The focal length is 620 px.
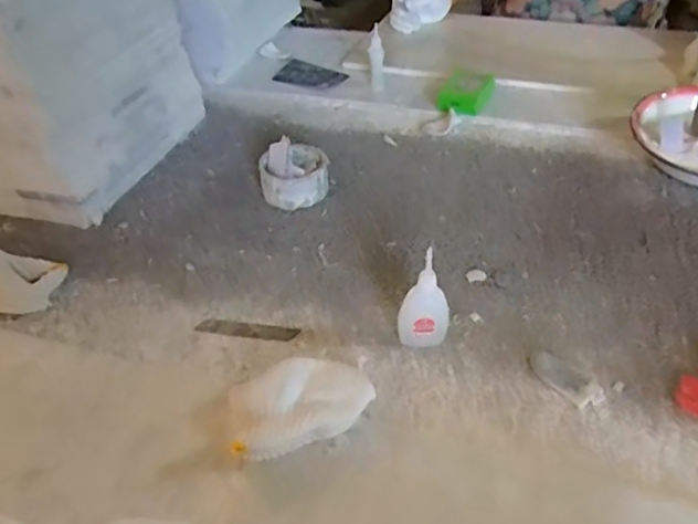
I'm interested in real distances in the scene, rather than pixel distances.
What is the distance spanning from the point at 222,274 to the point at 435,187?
0.288 metres

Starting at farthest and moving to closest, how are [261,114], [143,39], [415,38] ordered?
1. [415,38]
2. [261,114]
3. [143,39]

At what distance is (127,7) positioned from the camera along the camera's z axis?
788 millimetres

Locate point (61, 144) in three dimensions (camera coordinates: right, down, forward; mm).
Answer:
(-330, -135, 709)

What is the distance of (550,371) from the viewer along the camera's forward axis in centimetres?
54.5

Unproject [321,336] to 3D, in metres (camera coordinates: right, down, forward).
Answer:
(-0.026, 0.071, 0.591)

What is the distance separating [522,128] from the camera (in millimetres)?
878

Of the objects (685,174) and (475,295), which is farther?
(685,174)

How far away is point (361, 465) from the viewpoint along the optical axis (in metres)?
0.470

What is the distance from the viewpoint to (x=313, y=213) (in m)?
0.747

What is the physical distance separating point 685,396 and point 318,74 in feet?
2.374

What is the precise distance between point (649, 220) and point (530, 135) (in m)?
0.221

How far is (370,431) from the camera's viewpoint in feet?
1.631

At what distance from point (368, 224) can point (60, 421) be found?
37.3cm

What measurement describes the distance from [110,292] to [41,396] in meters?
0.144

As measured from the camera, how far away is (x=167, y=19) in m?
0.849

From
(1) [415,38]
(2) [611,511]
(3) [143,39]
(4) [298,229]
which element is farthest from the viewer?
(1) [415,38]

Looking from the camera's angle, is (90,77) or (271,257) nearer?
(271,257)

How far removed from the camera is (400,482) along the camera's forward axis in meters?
0.460

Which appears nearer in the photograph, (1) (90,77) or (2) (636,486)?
(2) (636,486)

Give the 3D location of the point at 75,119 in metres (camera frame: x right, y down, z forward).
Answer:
(-0.308, -0.160, 0.698)

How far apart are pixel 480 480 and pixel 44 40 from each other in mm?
639

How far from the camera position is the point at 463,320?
60.1 centimetres
